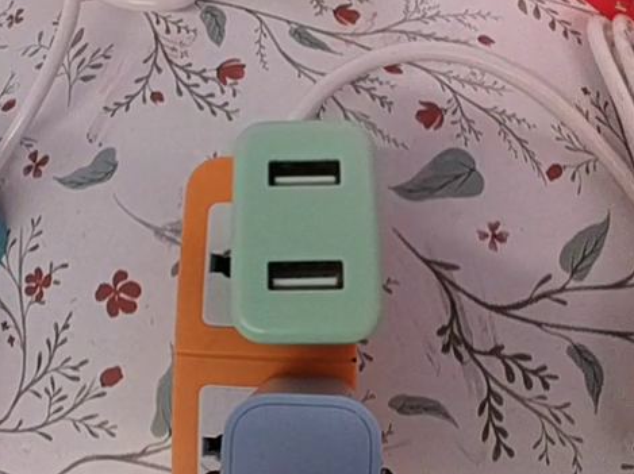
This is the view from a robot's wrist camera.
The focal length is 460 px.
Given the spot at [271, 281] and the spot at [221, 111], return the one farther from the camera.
the spot at [221, 111]
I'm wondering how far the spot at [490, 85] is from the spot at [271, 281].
My estimate is 14 centimeters.
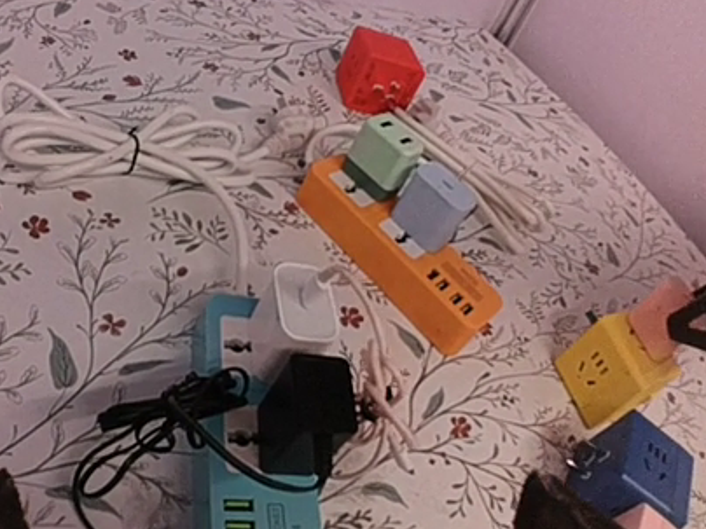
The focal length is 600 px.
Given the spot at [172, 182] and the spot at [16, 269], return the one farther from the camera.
the spot at [172, 182]
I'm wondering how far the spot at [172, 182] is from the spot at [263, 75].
My estimate is 18 centimeters.
